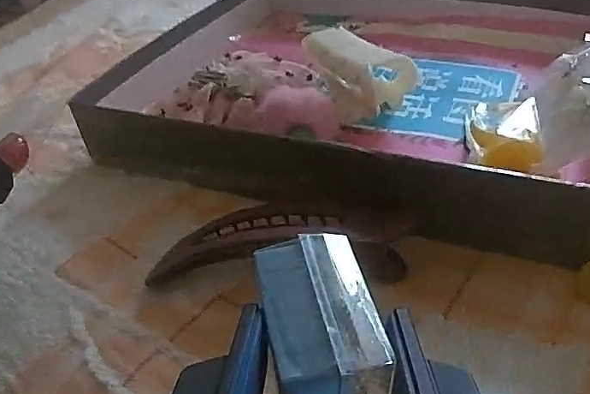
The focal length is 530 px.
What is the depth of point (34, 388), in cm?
16.4
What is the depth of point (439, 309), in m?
0.174
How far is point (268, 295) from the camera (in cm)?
11.6
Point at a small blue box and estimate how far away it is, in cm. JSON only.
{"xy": [309, 350], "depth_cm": 10.2}
